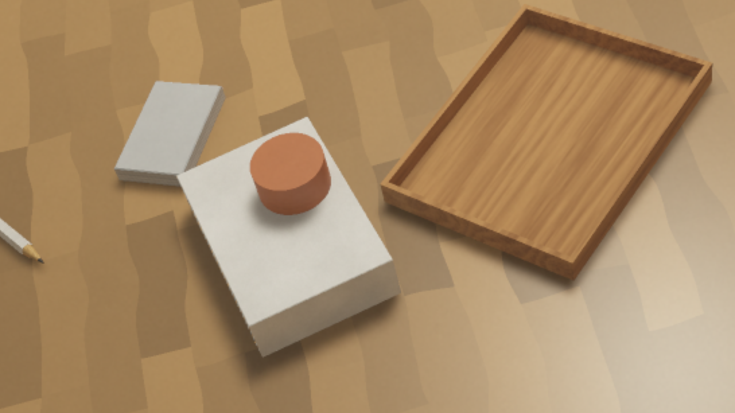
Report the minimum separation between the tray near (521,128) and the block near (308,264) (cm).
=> 2.0
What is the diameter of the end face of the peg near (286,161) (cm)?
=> 4.5
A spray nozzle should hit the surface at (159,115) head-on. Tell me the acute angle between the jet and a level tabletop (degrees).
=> 90
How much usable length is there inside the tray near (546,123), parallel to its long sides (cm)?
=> 16.2
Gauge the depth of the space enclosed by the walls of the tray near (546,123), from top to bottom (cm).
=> 1.3
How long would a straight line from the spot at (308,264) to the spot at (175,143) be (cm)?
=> 16.0
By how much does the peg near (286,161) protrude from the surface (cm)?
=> 2.3
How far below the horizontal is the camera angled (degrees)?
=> 49
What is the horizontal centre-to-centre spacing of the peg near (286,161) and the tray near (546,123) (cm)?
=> 15.6
